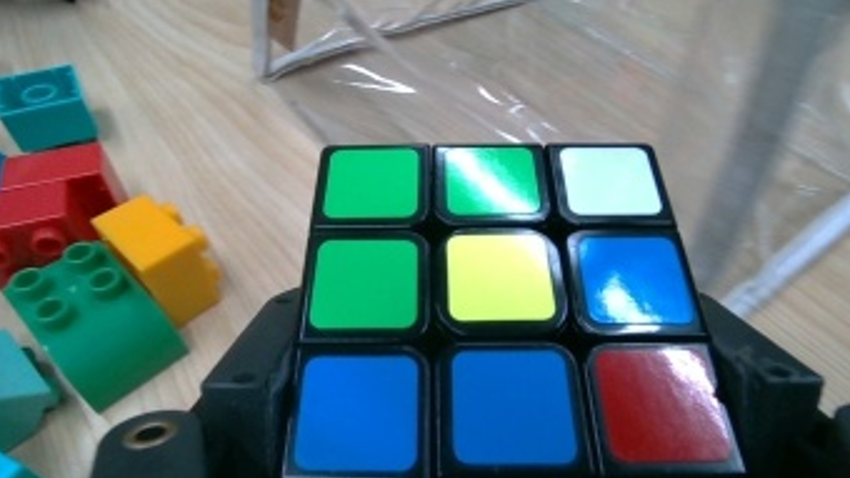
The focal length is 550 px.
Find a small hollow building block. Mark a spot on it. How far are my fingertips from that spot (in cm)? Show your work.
Where the fingertips would meet: at (482, 312), depth ≈ 11.2 cm
Small hollow building block: at (158, 246), depth ≈ 16.7 cm
Forward = object depth - fingertip depth = 16.7 - 11.2 = 5.5 cm
Right of the fingertips ≈ -9.5 cm
Down from the fingertips ≈ -1.7 cm
Distance = √(forward² + right² + down²) = √(5.5² + (-9.5)² + (-1.7)²) = 11.1 cm
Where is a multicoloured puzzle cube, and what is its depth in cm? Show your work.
Position in the image: (511, 426)
Edges: (296, 347), (708, 347)
Span in the image = 708 - 296 = 412 px
Actual span ≈ 5.6 cm
Distance = focal length · actual span / span in the image = 550 · 5.6 / 412 = 7.5 cm
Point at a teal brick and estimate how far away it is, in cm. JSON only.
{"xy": [41, 103], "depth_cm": 23.0}
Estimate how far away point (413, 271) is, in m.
0.081
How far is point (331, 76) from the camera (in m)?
0.291
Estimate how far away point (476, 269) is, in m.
0.082
